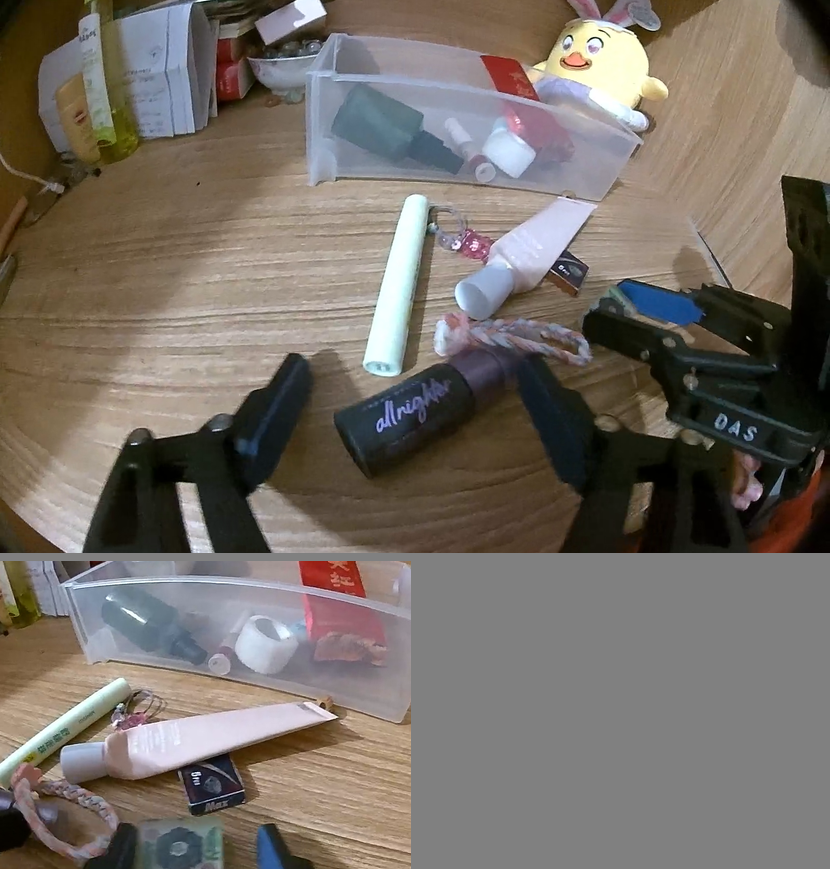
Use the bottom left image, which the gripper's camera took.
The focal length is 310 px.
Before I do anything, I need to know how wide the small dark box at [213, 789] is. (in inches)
Somewhere near 1.1 inches.

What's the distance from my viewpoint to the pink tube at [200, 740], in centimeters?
Roughly 15.3 centimeters.

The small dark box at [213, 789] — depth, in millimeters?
Roughly 141 millimeters from the viewpoint.

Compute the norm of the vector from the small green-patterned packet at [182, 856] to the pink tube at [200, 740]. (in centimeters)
Close to 6.2 centimeters.

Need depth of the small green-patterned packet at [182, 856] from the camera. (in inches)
Its depth is about 4.5 inches.

